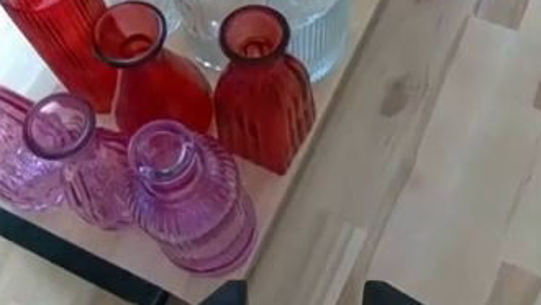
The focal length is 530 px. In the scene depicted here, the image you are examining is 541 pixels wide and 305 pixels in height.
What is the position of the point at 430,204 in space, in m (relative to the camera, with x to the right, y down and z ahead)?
(0.119, 0.039, 0.395)

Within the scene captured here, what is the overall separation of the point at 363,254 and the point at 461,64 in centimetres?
17.9

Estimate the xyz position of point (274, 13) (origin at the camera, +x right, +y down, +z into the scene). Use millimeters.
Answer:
(2, -71, 283)

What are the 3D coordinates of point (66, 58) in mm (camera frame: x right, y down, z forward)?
(-126, -57, 332)

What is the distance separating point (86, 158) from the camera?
27.6 centimetres

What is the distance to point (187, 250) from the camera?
0.285 metres

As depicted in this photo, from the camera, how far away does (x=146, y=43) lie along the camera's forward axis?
0.311m

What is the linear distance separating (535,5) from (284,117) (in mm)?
274

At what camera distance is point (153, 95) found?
323 mm

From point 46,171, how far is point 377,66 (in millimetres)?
268

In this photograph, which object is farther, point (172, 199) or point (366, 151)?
point (366, 151)

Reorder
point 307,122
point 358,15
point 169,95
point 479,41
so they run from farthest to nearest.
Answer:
point 479,41 → point 358,15 → point 307,122 → point 169,95

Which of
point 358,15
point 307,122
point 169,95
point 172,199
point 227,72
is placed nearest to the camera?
point 172,199

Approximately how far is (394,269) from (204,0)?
8.75 inches

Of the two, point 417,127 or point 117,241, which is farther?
point 417,127

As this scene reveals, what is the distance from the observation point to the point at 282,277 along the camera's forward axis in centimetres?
38.0

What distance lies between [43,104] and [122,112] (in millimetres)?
71

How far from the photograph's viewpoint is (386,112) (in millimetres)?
429

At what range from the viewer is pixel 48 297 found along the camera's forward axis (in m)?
0.386

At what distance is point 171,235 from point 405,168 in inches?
8.36

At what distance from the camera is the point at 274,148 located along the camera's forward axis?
1.126 ft

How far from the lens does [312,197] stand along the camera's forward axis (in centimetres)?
40.4

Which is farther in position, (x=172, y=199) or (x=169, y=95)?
(x=169, y=95)
